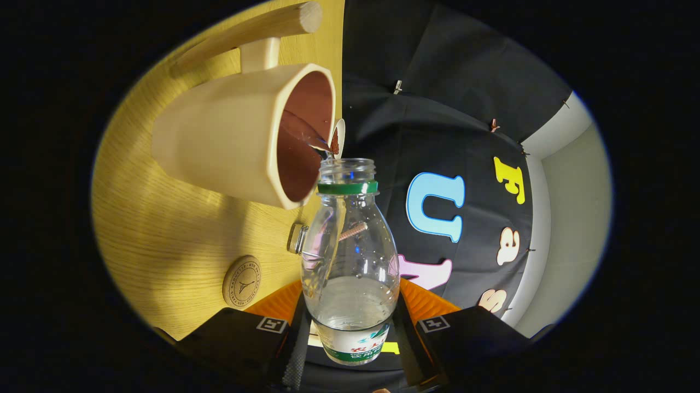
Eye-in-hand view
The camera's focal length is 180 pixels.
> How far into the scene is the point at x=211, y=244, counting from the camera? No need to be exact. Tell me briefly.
Around 0.16 m.
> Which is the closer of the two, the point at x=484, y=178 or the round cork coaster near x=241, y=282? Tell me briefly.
The round cork coaster near x=241, y=282, it seems.
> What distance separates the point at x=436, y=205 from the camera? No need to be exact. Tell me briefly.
0.71 m.
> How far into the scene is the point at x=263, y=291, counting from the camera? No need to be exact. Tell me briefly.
Roughly 0.29 m.
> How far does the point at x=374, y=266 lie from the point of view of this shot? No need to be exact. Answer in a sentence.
It's 0.09 m away.
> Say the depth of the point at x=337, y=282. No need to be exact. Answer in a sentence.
The depth is 0.09 m.
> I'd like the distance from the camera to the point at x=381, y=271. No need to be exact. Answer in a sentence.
It's roughly 0.09 m from the lens.
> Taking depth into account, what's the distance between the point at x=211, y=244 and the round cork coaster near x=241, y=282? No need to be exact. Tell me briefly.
Close to 0.10 m.
